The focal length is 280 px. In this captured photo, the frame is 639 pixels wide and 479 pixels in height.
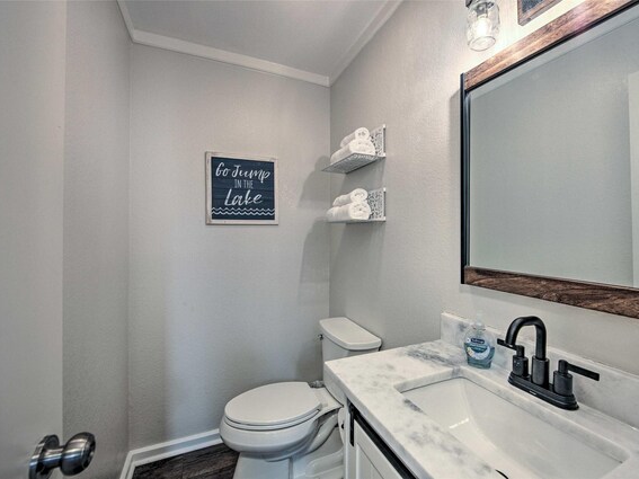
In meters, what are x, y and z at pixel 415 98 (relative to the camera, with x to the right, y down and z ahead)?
(0.44, -0.63, 1.24)

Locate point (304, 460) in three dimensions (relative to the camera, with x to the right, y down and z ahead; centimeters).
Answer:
(-7, 111, 141)

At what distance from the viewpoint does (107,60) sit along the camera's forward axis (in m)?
1.26

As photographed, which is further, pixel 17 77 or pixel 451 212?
pixel 451 212

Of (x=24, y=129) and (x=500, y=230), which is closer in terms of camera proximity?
(x=24, y=129)

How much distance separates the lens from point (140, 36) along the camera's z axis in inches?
65.0

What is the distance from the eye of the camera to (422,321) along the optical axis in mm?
1197

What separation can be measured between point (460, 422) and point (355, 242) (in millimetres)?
1084

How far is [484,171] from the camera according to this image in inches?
37.4

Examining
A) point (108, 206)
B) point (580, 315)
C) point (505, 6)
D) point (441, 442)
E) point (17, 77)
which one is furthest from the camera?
point (108, 206)

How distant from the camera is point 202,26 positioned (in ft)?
5.26

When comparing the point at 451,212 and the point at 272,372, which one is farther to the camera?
the point at 272,372

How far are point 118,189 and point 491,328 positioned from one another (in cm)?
174

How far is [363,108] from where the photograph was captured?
1.67 meters

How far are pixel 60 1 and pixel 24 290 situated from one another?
81 centimetres

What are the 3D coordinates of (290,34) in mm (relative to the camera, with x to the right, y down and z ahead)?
(-164, -1193, 1636)

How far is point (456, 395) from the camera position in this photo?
32.9 inches

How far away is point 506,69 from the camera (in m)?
0.86

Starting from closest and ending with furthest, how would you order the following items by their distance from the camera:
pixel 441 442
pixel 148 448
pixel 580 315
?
pixel 441 442 → pixel 580 315 → pixel 148 448

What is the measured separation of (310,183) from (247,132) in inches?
21.2

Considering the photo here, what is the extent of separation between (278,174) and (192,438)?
1.76 meters

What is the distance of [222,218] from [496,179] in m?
1.52

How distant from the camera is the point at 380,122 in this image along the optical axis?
150 centimetres
